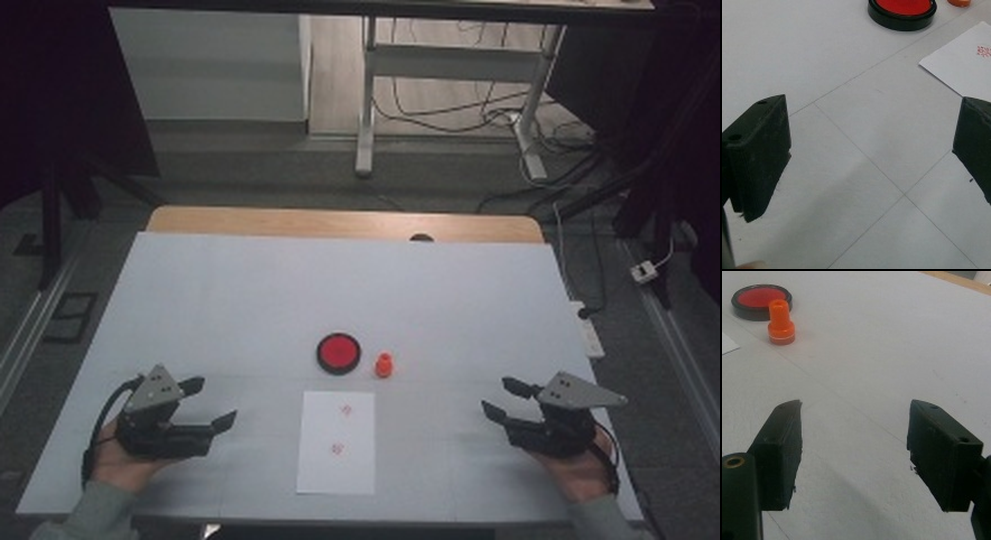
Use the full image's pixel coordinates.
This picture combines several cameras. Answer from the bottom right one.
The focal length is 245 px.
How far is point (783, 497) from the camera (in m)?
0.07
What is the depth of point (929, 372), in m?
0.22
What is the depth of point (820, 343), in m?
0.25
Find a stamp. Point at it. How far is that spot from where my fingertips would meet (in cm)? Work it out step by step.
Where the fingertips would meet: at (852, 419), depth ≈ 11.2 cm
Stamp: at (780, 323), depth ≈ 22.7 cm
Ahead = object depth − fingertip depth = 22.7 − 11.2 = 11.5 cm
Right of the fingertips ≈ -5.8 cm
Down from the fingertips ≈ -8.3 cm
Straight-line distance = √(ahead² + right² + down²) = √(11.5² + (-5.8)² + (-8.3)²) = 15.3 cm
